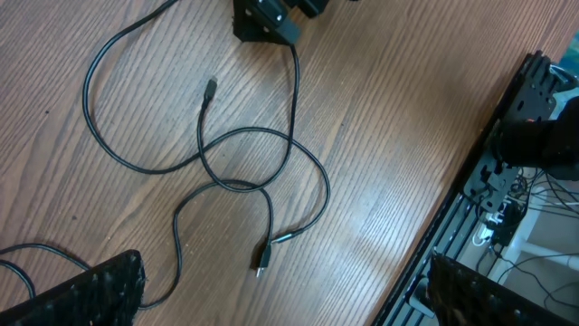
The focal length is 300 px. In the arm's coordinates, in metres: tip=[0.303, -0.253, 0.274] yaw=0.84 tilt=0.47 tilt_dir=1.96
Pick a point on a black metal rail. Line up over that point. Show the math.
Black metal rail: at (451, 225)
Going straight down, the gripper lands at: (241, 181)
Error right in the image ≈ 0.302 m
Error up in the image ≈ -0.066 m
Image right, in the arm's axes = (cos(yaw), sin(yaw)) = (cos(0.84), sin(0.84)) = (0.667, 0.745)
Image up, in the arm's axes = (-sin(yaw), cos(yaw)) = (-0.745, 0.667)
Move = error right × image right + error up × image up = 0.302 × (0.667, 0.745) + (-0.066) × (-0.745, 0.667) = (0.251, 0.181) m
Goal = tip + move = (0.303, -0.253) + (0.251, 0.181) = (0.554, -0.072) m
Distance to move = √(0.251² + 0.181²) = 0.309 m
Lined up before the move (within 0.02 m)? 0.309 ≥ 0.02, so no
